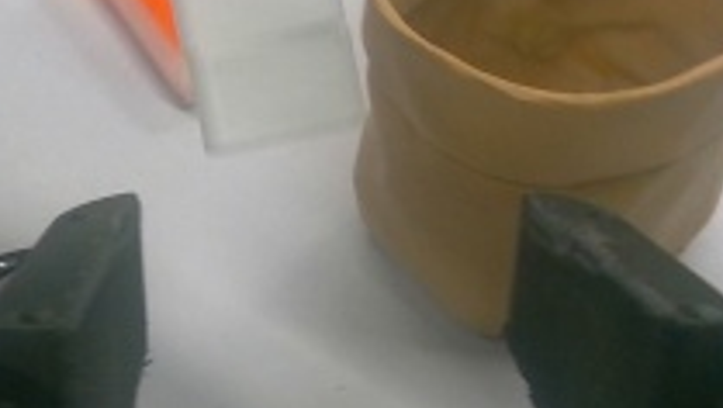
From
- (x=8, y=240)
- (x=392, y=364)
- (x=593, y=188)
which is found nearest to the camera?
(x=593, y=188)

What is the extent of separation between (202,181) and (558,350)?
14.0 cm

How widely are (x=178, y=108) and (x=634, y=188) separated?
0.144 metres

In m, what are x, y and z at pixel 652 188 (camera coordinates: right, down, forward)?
(0.051, -0.002, 0.140)

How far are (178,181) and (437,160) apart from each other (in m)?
0.097

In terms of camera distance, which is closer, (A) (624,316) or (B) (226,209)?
(A) (624,316)

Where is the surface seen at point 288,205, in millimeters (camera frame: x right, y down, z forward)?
(-20, 1, 207)

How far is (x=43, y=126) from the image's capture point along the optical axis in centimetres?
22.8

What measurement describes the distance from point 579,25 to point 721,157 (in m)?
0.050

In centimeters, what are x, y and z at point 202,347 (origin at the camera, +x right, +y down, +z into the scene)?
(-3.9, 3.5, 17.7)

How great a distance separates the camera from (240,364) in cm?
17.5

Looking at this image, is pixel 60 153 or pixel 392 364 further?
pixel 60 153

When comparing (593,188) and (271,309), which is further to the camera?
(271,309)

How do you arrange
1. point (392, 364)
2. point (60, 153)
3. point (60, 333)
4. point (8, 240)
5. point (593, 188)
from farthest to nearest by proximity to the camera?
1. point (60, 153)
2. point (8, 240)
3. point (392, 364)
4. point (593, 188)
5. point (60, 333)

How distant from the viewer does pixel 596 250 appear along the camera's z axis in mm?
89

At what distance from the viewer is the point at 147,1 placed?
242mm

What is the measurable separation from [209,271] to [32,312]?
12.1 cm

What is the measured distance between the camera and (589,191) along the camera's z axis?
13.5 cm

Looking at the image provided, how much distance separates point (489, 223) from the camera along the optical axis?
5.72 inches

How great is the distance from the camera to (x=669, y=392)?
77 millimetres

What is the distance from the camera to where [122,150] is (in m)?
0.221

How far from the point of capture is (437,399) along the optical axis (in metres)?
0.170

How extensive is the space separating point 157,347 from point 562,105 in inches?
4.32
